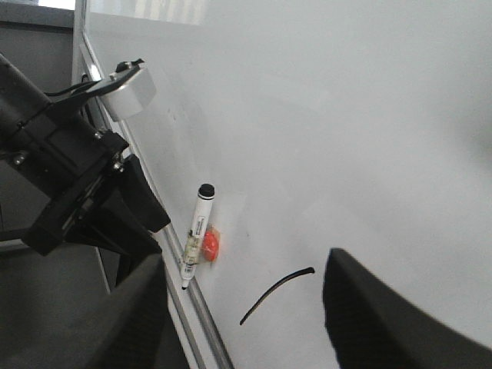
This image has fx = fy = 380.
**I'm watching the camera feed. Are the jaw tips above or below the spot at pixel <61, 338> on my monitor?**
In the image, the jaw tips are above the spot at pixel <61, 338>.

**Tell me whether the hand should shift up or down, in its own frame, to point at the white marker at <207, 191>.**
It's down.

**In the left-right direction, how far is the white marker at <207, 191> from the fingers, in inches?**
1.3 inches to the left, roughly.

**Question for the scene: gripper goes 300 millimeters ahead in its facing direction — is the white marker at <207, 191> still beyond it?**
nope

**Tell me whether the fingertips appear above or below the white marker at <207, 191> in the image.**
The fingertips appear below the white marker at <207, 191> in the image.

